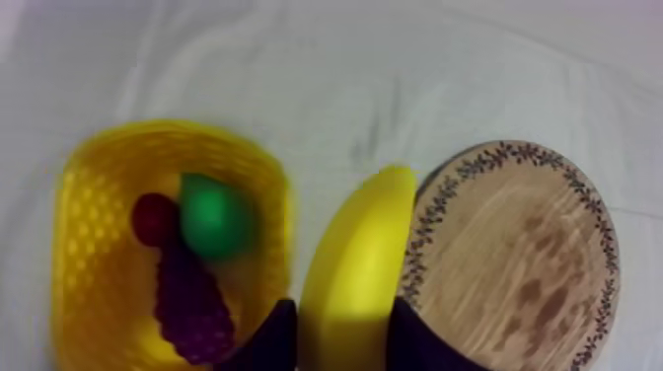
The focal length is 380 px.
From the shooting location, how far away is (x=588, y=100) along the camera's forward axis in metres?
0.478

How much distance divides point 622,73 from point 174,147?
0.672m

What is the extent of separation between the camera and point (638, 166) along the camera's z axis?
1.511 feet

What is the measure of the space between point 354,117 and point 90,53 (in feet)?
1.120

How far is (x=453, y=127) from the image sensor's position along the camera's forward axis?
43.9cm

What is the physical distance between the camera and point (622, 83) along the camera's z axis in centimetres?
49.0

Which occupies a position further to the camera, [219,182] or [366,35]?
[366,35]

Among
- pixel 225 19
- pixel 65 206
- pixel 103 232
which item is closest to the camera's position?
pixel 65 206

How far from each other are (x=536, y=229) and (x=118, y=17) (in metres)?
0.587

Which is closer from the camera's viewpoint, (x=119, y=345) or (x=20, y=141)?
(x=119, y=345)

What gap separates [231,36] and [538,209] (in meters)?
0.424

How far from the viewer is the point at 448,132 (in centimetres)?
43.7

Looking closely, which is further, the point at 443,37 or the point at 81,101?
the point at 443,37

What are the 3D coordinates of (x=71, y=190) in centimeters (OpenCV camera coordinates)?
(-21.8, 0.2, 26.7)

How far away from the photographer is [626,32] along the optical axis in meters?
0.467

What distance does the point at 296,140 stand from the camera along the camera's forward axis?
1.317 feet

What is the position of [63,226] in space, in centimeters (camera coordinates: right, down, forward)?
(-22.2, 3.1, 25.9)

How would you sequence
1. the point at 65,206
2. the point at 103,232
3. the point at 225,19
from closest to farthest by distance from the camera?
the point at 65,206
the point at 103,232
the point at 225,19

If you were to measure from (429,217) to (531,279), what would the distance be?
0.502 ft

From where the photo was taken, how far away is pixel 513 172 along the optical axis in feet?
1.429

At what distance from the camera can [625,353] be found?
393 millimetres

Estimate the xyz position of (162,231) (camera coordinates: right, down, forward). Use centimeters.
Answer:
(-16.1, 4.0, 33.8)

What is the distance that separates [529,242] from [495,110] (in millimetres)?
173
